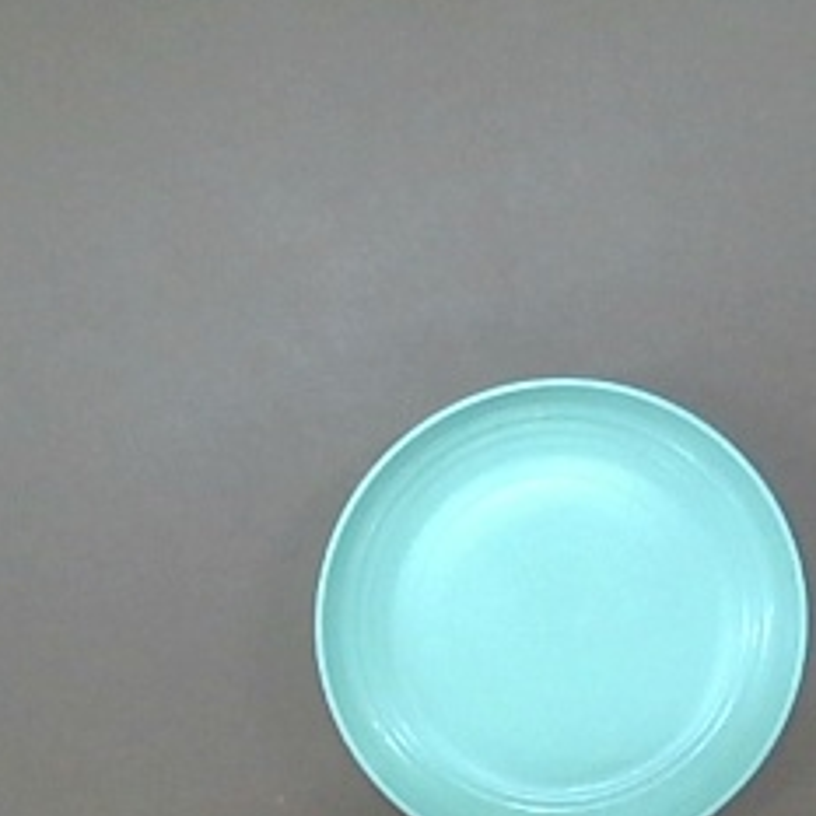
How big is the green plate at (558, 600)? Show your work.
Actual span ≈ 19.7 cm
Edge pixels: (388, 794), (735, 448)
Span in pixels = √((735 - 388)² + (794 - 448)²) = 490 px
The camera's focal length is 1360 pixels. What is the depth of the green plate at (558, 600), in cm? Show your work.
Distance = focal length × actual span / span in pixels = 1360 × 19.7 / 490 = 54.7 cm
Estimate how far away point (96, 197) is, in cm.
55.7
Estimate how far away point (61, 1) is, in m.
0.550
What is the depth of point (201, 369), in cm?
56.3
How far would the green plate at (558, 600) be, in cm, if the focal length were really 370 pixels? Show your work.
Distance = focal length × actual span / span in pixels = 370 × 19.7 / 490 = 14.9 cm
